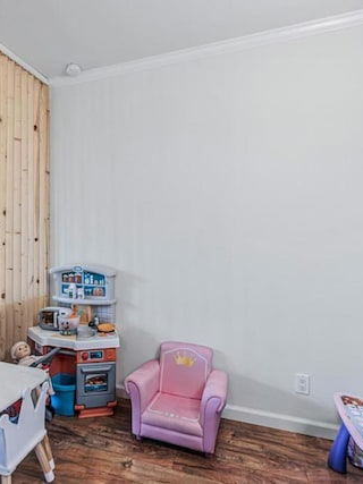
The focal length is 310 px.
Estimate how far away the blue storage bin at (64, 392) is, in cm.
236.1
